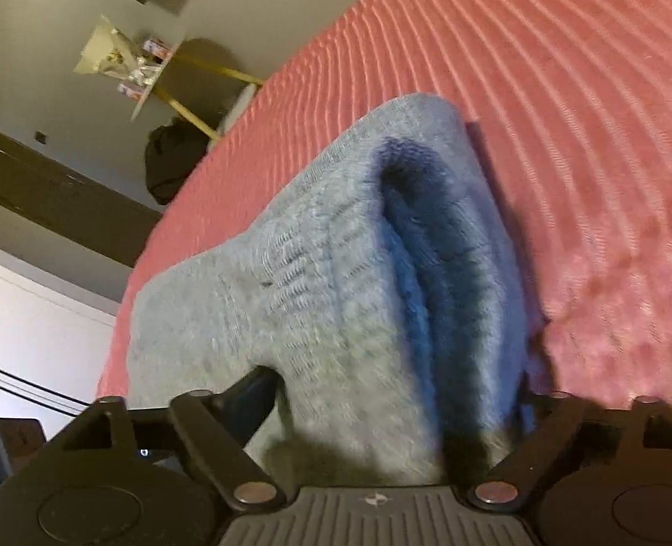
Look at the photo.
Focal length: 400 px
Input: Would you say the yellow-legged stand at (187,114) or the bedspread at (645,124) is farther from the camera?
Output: yellow-legged stand
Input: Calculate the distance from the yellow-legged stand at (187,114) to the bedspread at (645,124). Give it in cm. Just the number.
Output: 169.8
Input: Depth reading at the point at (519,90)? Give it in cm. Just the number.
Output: 16.5
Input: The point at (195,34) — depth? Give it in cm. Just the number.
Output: 159.5
